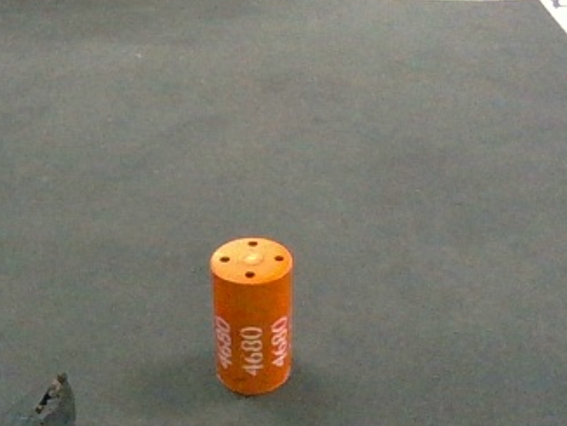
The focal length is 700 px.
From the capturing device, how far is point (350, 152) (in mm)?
700

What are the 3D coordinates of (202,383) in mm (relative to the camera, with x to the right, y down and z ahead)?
(-47, 99, 394)

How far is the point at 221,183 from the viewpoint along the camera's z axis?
63.2cm

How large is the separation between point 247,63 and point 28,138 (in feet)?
1.15

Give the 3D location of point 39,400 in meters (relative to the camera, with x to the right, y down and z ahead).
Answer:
(-0.032, 0.025, 0.090)

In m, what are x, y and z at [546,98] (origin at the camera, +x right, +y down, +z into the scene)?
(0.324, -0.141, 0.856)

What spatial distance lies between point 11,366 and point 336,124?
0.47 m

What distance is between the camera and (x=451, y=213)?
588mm

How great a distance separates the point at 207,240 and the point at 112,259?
75 mm

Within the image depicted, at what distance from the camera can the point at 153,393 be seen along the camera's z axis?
1.268 feet

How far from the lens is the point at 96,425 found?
14.35 inches

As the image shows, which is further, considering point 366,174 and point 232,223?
point 366,174

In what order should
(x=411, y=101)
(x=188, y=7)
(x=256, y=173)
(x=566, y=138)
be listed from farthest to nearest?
(x=188, y=7)
(x=411, y=101)
(x=566, y=138)
(x=256, y=173)

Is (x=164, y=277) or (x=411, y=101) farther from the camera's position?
(x=411, y=101)

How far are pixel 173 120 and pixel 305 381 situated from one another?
17.50 inches

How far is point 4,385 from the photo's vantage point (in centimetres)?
39.0

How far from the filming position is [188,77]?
90.2 centimetres

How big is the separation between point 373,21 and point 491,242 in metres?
0.71

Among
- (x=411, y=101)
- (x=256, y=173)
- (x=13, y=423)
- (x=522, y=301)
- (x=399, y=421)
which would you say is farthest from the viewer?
(x=411, y=101)

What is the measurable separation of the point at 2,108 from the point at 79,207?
0.926 ft

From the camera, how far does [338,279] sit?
19.42 inches

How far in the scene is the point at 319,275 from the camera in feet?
1.63

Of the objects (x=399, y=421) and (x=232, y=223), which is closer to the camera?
(x=399, y=421)
